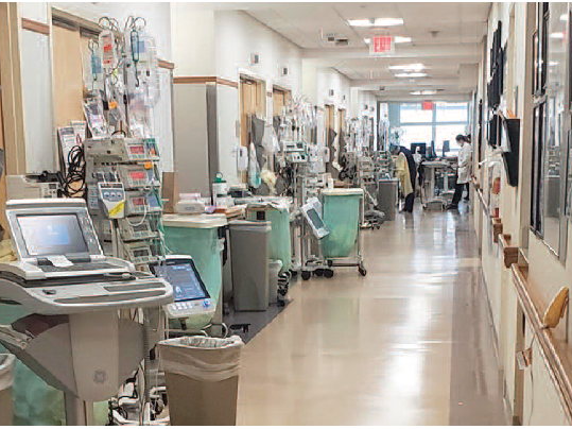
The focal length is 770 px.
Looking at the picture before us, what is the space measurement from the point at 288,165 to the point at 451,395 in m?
4.57

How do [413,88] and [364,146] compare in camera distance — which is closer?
[364,146]

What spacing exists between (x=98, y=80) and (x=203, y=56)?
12.2 feet

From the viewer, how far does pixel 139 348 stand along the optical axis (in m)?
3.31

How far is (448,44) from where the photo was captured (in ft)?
40.7

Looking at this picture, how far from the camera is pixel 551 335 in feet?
8.09

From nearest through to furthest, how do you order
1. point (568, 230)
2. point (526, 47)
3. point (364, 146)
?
1. point (568, 230)
2. point (526, 47)
3. point (364, 146)

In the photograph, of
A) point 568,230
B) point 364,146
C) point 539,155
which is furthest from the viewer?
point 364,146

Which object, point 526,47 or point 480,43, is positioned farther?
point 480,43

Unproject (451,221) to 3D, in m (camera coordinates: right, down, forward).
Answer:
(3.06, 0.13, 14.43)

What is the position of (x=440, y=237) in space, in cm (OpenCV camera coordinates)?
(235, 35, 1184)

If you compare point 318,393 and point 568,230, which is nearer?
point 568,230

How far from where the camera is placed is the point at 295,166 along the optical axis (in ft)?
28.3

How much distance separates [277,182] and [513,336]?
20.6 feet

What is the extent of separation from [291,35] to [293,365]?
7.28 m

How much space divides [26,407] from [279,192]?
22.0 ft

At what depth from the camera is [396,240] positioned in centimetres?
1141

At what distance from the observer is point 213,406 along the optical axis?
3.56 meters

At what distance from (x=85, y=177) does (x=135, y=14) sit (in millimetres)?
2478

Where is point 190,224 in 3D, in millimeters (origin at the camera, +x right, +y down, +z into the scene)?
(-670, 71, 5394)

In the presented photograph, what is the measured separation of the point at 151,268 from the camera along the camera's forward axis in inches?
176

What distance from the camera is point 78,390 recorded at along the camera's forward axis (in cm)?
312

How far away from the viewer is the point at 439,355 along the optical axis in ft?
17.4
